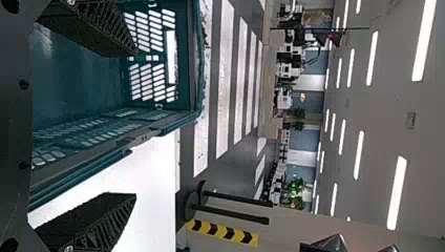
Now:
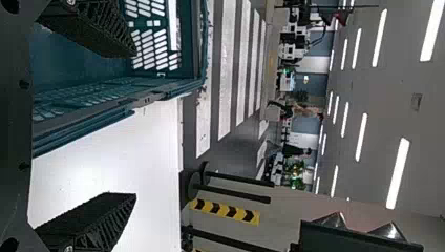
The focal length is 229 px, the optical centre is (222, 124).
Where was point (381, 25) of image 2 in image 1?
[373, 46]
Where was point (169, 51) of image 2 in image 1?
[167, 84]
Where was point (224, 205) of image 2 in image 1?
[221, 226]
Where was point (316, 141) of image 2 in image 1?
[314, 158]
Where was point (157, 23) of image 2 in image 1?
[156, 58]
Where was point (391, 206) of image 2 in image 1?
[392, 226]
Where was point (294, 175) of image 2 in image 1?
[293, 193]
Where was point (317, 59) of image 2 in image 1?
[313, 77]
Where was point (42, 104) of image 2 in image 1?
[43, 144]
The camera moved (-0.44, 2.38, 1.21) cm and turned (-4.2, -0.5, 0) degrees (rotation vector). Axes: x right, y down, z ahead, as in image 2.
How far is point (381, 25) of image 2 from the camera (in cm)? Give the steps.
Match in image 1: (373, 46)
Lens distortion: small
With the camera's turn undone = (373, 46) rotated by (4.2, 0.5, 0) degrees = (380, 26)
Disparity in x = 380 - 381 = -1 px, too small to triangulate
Depth ≈ 513.3 cm
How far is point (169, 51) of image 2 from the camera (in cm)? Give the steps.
Match in image 1: (167, 84)
Lens distortion: small
With the camera's turn undone = (167, 84) rotated by (4.2, 0.5, 0) degrees = (168, 67)
Disparity in y = 67 - 51 = 16 px
Pixels from centre = 67 - 124 = -57 px
Depth = (focal length × move down - pixels from centre × move ahead) / disparity = (229 × 2.38 - (-57) × 1.21) / 16 = (545.02 - (-68.97)) / 16 = 613.99 / 16 = 38.4 cm
